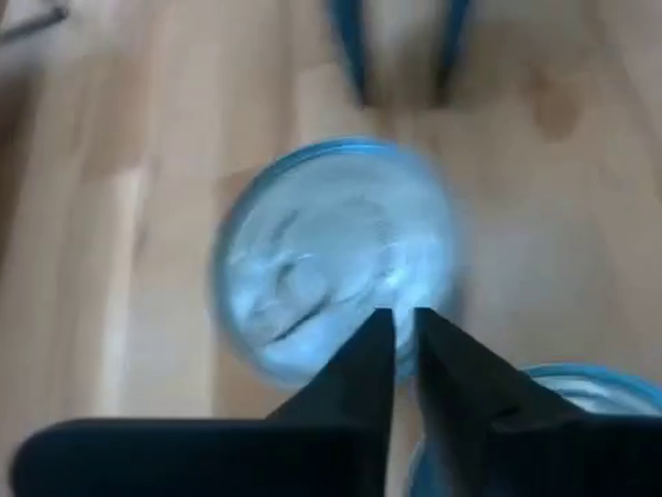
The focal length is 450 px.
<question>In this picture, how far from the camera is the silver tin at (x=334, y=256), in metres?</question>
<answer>About 0.146 metres</answer>
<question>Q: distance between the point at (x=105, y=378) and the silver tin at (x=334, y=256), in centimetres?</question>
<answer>About 12.2 centimetres</answer>
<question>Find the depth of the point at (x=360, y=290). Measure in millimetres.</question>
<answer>About 142 millimetres</answer>
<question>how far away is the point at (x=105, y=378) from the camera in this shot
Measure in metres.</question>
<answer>About 0.197 metres</answer>
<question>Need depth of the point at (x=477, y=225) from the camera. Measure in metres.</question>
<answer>About 0.166 metres</answer>
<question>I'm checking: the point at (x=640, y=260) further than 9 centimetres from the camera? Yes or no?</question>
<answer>Yes</answer>
